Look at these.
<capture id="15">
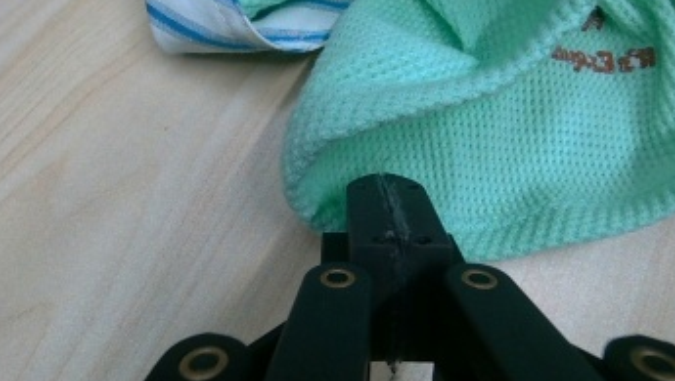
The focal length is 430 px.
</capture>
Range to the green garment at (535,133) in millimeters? 103 millimeters
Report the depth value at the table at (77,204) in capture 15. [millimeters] 112 millimeters
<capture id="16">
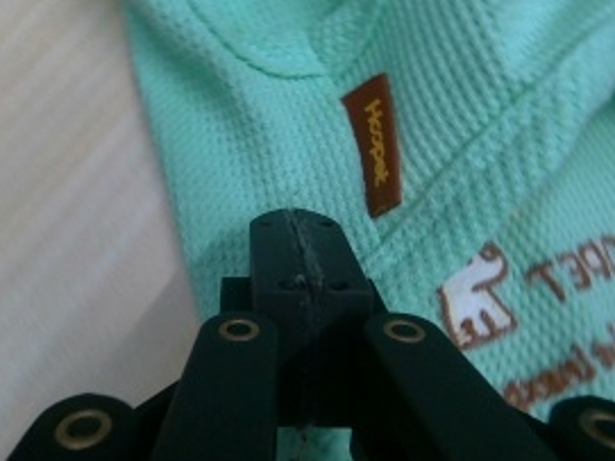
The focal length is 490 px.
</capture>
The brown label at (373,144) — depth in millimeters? 105 millimeters
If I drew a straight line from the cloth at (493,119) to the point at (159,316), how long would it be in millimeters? 90 millimeters
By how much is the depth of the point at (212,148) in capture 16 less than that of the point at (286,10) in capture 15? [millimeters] 25 millimeters
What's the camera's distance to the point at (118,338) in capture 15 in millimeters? 104 millimeters
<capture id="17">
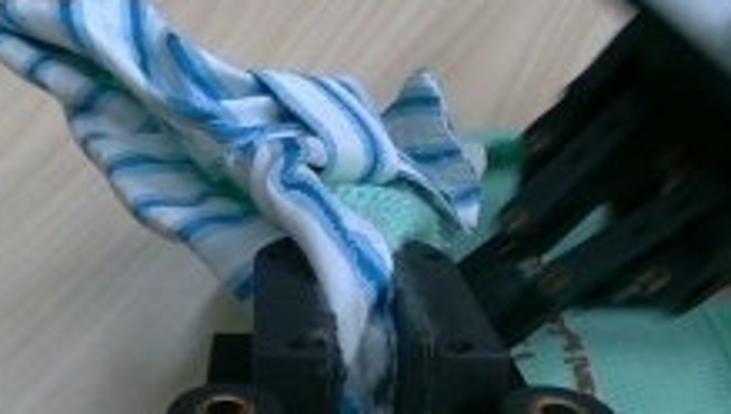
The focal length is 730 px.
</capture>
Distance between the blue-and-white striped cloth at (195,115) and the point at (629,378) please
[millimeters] 175 millimeters
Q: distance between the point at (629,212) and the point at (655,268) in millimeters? 27 millimeters
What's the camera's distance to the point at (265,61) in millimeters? 304 millimeters
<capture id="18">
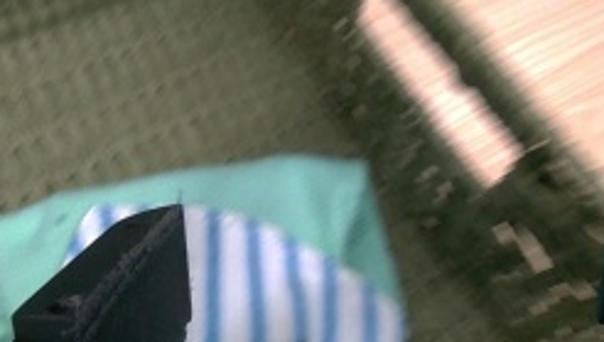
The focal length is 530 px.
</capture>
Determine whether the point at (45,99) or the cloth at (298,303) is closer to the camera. the cloth at (298,303)
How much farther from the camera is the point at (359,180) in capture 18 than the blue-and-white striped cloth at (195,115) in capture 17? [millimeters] 134 millimeters
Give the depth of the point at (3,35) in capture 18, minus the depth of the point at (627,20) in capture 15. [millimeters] 153 millimeters
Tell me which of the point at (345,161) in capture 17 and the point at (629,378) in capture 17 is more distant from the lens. the point at (629,378) in capture 17
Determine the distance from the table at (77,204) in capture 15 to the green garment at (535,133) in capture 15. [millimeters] 119 millimeters
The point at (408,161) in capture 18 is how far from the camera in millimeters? 216 millimeters
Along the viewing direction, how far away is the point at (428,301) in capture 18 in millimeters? 227 millimeters
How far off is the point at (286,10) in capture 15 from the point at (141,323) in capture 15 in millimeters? 95 millimeters
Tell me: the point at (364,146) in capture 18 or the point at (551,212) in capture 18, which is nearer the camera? the point at (551,212) in capture 18
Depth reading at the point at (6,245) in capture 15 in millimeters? 109 millimeters
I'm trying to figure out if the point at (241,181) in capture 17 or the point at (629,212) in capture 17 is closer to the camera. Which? the point at (241,181) in capture 17
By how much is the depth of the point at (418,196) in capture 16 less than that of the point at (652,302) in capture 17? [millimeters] 64 millimeters
